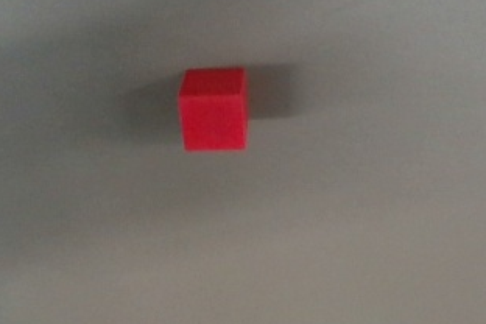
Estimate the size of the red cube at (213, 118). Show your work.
Actual size: about 4.7 cm
Edge pixels: (213, 69), (213, 150)
Apparent size = 150 - 69 = 81 px
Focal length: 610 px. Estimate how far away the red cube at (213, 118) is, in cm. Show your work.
Distance = focal length * actual size / apparent size = 610 * 4.7 / 81 = 35.4 cm
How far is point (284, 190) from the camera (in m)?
0.397
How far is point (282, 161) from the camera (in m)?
0.385
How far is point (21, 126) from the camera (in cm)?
37.6
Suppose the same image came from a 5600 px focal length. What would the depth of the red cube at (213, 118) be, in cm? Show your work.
Distance = focal length * actual size / apparent size = 5600 * 4.7 / 81 = 324.9 cm
